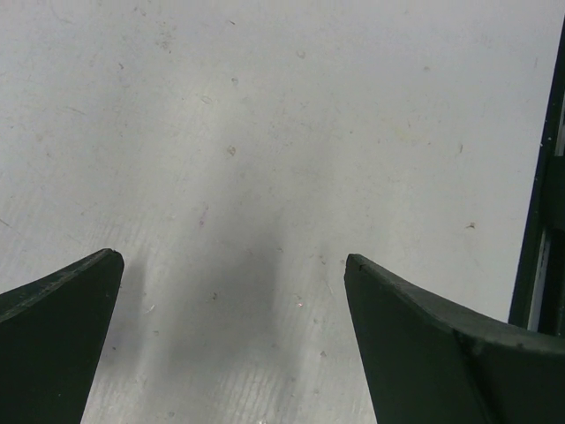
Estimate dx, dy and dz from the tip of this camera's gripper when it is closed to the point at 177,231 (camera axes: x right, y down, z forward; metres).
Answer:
(-0.035, -0.008, 0.050)

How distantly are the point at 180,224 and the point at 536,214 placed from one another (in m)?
0.231

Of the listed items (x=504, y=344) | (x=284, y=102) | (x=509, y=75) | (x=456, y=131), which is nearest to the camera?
(x=504, y=344)

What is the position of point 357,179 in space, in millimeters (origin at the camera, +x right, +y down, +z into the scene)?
(44, -19, 233)

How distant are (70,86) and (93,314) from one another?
0.457 ft

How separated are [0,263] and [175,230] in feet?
0.281

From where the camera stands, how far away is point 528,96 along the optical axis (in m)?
0.283

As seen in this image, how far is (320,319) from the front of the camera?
0.211 m

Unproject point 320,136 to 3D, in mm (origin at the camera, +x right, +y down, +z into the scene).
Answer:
(22, -45, 232)

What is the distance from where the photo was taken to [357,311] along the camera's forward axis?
0.448 feet

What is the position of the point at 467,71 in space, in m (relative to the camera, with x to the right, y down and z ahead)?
(0.125, -0.095, 0.273)

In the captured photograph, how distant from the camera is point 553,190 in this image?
0.909ft

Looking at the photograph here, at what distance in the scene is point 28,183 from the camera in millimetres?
181

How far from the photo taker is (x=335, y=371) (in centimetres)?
20.8

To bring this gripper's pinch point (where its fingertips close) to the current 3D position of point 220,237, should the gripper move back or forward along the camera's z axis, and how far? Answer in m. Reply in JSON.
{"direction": "forward", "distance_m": 0.056}

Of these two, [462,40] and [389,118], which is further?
[462,40]

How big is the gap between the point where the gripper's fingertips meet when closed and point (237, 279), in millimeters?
57

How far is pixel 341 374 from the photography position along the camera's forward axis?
0.208 metres

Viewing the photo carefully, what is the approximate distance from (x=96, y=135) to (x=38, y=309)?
0.438ft

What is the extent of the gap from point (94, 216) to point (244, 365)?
0.109 m

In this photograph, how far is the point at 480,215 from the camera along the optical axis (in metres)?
0.253

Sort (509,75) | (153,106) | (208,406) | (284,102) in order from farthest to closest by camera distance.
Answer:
(509,75), (284,102), (153,106), (208,406)

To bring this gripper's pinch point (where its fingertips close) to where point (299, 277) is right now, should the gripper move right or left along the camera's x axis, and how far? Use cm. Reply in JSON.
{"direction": "right", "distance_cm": 2.9}

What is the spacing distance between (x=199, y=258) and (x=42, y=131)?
10.6cm

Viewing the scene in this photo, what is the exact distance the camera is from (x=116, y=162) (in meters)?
0.196

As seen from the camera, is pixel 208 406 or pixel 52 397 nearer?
pixel 52 397

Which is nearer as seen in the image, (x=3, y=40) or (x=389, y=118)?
(x=3, y=40)
